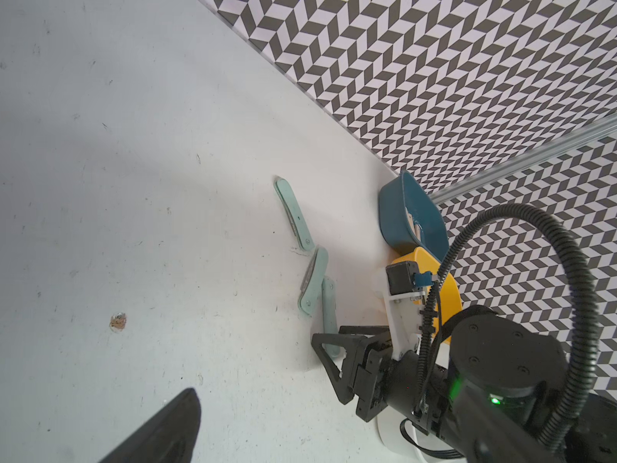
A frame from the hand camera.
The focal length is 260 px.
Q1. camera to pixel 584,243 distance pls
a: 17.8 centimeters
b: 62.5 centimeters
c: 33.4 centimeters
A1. b

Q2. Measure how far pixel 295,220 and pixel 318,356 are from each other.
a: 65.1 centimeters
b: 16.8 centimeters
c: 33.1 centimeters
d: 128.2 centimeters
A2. b

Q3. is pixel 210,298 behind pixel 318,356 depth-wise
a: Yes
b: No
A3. b

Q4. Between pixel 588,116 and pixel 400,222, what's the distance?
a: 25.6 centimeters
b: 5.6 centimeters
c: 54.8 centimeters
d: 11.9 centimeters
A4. c

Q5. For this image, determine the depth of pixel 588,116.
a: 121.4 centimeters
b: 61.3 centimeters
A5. b

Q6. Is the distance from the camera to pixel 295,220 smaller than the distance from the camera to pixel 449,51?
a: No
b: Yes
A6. b

